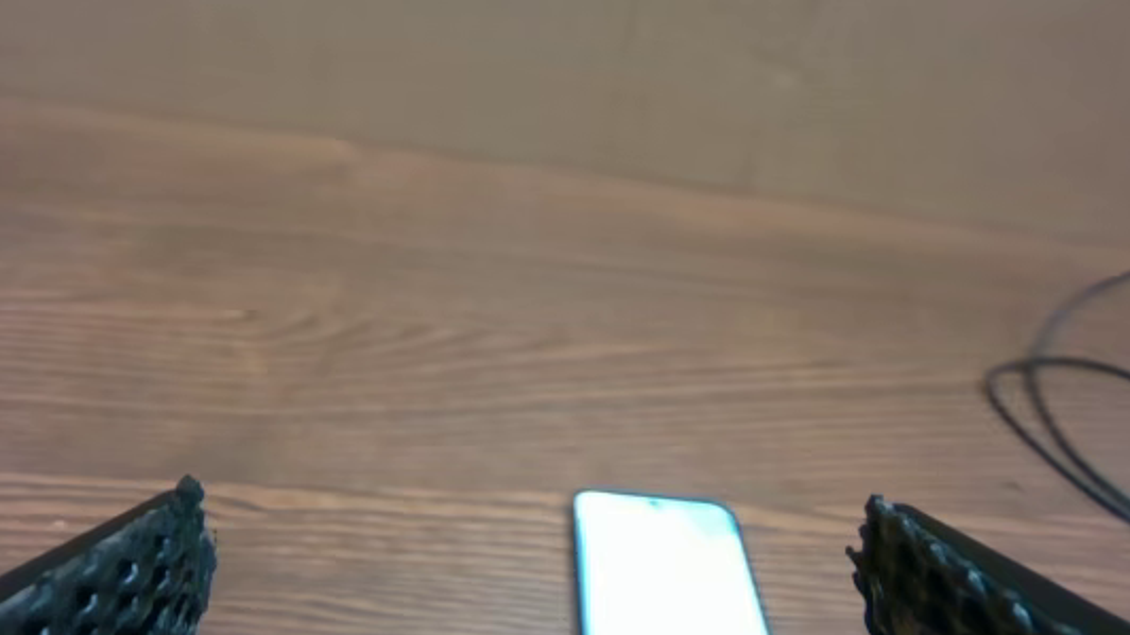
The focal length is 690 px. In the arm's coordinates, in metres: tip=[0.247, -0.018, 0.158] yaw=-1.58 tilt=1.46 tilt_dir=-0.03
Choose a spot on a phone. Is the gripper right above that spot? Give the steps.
Phone: at (670, 604)
Spot straight below the gripper: below the image
Gap right in the image ≈ 0.088 m
Gap up in the image ≈ 0.105 m
Image right, in the arm's axes = (cos(yaw), sin(yaw)) = (cos(-1.58), sin(-1.58)) = (-0.009, -1.000)
Image up, in the arm's axes = (-sin(yaw), cos(yaw)) = (1.000, -0.009)
Move = gap right · image right + gap up · image up = 0.088 · (-0.009, -1.000) + 0.105 · (1.000, -0.009) = (0.104, -0.089) m
Goal = tip + move = (0.247, -0.018) + (0.104, -0.089) = (0.351, -0.107) m
Length of the move = √(0.104² + (-0.089)²) = 0.137 m
Lined up (within 0.02 m)? 0.137 ≥ 0.02, so no
